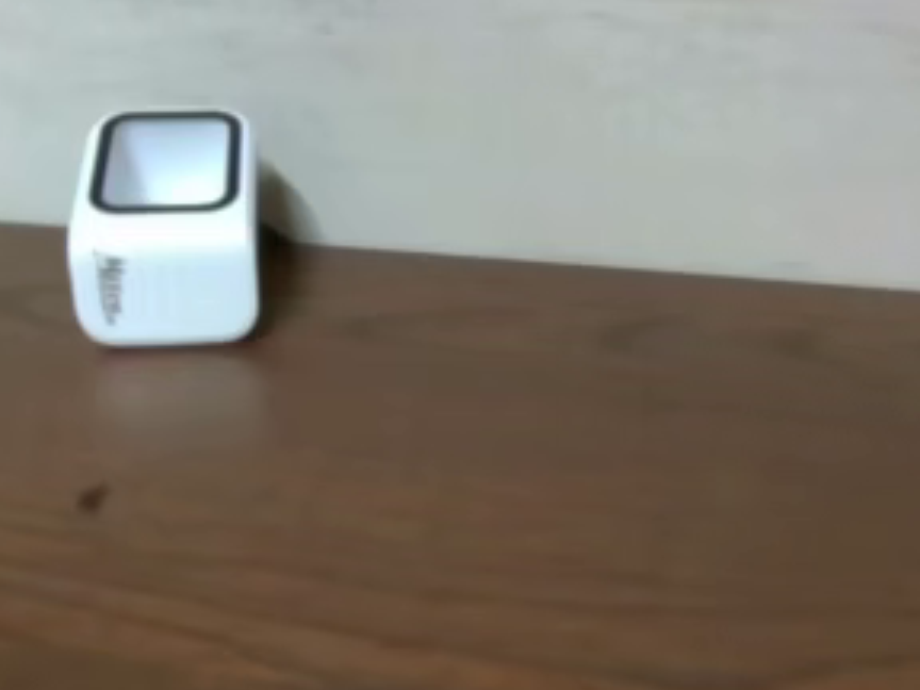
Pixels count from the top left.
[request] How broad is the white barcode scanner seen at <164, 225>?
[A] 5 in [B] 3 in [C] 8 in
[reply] [B] 3 in
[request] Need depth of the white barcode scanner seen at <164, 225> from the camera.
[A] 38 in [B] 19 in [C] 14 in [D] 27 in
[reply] [B] 19 in
